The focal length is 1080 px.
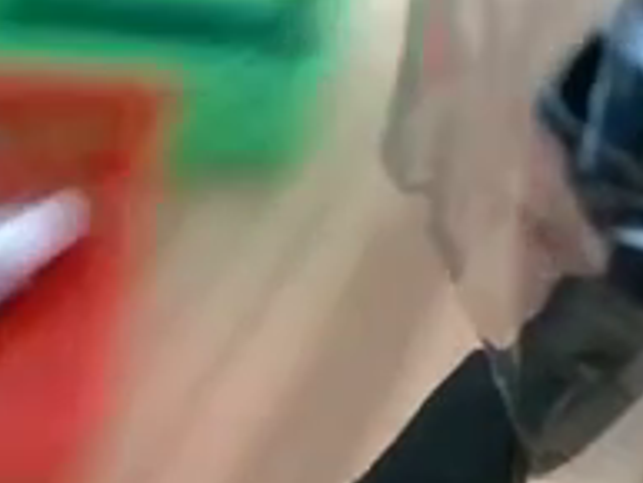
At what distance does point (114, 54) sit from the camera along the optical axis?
1.290 ft

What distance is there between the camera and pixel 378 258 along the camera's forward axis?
338 millimetres

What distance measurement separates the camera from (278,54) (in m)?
0.388

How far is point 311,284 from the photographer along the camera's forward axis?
333 mm

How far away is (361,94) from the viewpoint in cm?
38.3

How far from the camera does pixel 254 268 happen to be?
33.7 centimetres

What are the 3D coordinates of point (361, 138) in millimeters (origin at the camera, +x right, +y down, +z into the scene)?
(15, -35, 370)

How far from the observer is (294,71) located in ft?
1.050

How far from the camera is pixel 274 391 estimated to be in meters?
0.310

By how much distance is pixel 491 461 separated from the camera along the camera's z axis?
81 mm

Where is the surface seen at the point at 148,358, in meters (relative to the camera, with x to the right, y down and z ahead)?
(-0.048, 0.033, 0.318)

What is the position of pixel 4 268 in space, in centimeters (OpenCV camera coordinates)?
(-8.5, 0.7, 31.4)
